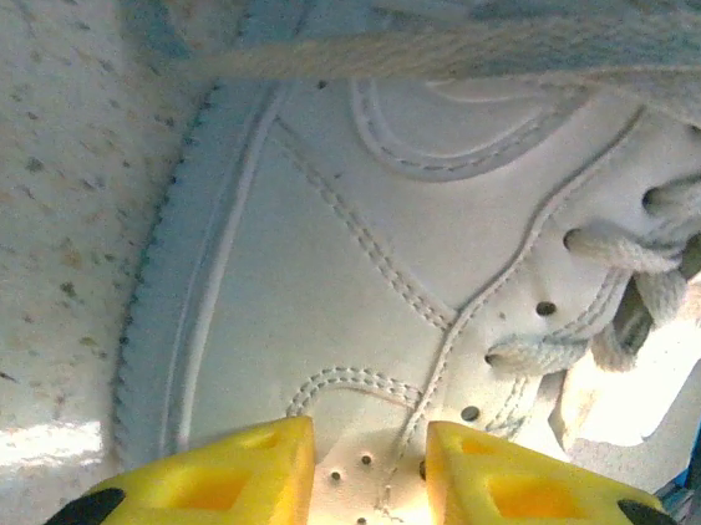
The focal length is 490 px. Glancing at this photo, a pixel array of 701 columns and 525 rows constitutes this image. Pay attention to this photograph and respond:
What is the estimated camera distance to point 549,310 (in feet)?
0.304

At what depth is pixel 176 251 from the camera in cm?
10.1

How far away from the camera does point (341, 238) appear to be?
3.51 inches

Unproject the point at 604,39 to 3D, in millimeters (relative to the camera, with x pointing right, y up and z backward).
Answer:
(36, 32, -68)

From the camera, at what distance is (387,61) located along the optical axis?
0.261 ft

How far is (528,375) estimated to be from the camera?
9.4 cm

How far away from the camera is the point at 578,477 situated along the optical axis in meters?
0.067

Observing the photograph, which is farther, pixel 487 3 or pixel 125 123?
pixel 125 123

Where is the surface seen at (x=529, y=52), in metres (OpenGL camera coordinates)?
(0.027, 0.032, -0.073)

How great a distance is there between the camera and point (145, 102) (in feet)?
0.352

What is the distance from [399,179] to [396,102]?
0.013 metres

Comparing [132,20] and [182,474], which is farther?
[132,20]

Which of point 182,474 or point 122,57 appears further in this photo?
point 122,57

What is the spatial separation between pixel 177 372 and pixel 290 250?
1.35 inches

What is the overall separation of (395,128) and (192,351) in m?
0.058

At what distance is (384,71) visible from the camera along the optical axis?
0.264 feet

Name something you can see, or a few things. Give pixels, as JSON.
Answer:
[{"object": "laces", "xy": [613, 246]}]

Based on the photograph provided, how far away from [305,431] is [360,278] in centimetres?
2.9
